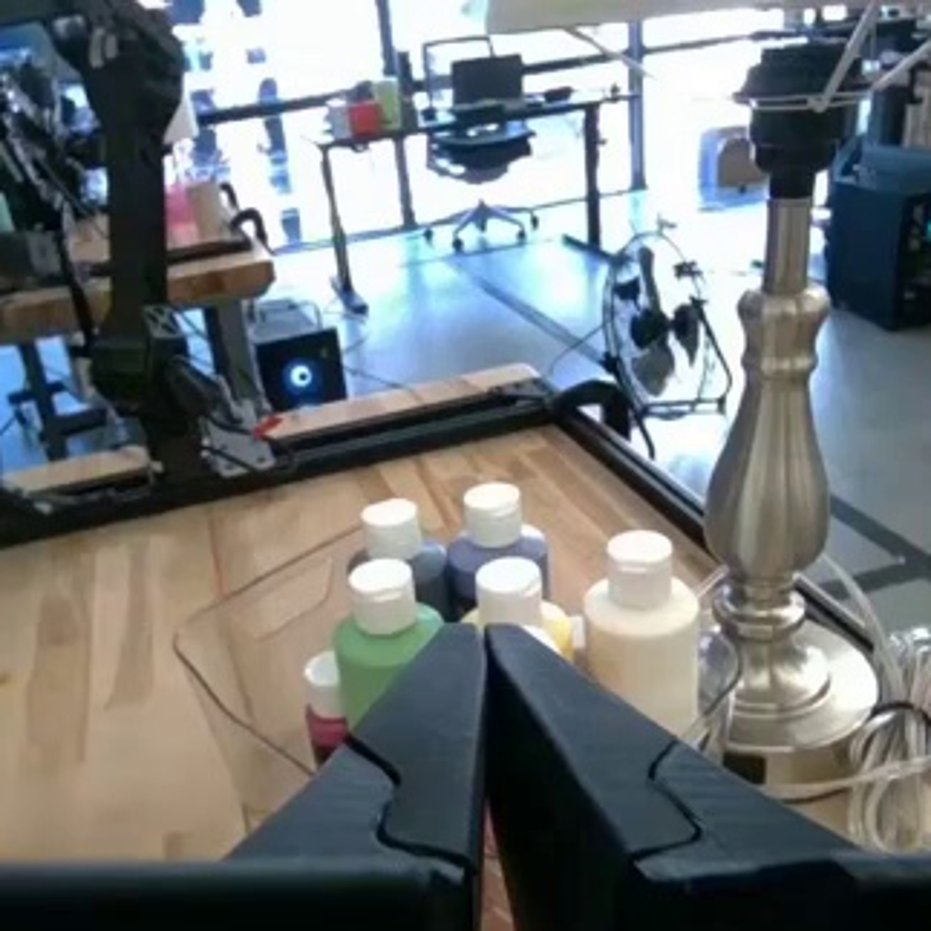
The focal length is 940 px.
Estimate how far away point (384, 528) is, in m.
0.44
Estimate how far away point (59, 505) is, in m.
0.84
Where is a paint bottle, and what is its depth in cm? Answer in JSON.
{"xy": [494, 537], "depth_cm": 44.4}
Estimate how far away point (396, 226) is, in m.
4.67
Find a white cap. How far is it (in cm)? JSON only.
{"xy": [387, 615], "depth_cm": 39.2}
